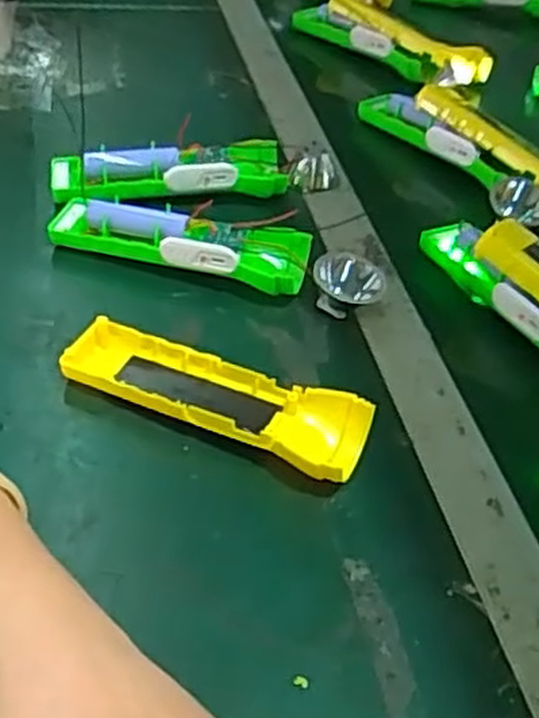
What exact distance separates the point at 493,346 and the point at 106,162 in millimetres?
293

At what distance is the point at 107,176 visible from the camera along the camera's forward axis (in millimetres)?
582

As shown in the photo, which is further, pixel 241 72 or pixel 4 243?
pixel 241 72

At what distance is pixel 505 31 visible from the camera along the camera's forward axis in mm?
995

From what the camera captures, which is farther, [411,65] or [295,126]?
[411,65]

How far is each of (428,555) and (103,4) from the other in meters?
0.666

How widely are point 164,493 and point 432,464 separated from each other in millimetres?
143

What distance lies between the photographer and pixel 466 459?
17.42 inches

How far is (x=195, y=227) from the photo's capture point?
52.0 centimetres

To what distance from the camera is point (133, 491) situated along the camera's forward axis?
401 mm

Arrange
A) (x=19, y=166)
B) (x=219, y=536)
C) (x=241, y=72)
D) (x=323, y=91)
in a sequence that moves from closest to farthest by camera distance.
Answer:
(x=219, y=536) → (x=19, y=166) → (x=241, y=72) → (x=323, y=91)

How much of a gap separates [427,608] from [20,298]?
0.295m

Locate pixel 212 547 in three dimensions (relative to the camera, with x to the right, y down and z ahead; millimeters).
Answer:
(-27, 88, 381)

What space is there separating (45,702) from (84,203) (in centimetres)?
39.5

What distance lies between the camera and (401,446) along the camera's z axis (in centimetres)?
44.6

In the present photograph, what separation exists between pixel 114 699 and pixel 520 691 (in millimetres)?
211

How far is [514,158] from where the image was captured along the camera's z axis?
2.144ft

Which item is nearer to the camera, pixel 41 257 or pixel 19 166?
pixel 41 257

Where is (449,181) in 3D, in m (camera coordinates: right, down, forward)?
(0.145, -0.143, 0.689)

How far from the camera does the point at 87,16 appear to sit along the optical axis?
0.815 m

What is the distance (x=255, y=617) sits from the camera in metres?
0.357

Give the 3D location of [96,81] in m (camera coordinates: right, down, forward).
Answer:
(-0.149, -0.237, 0.714)

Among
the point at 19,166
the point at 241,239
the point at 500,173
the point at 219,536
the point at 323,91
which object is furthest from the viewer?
the point at 323,91
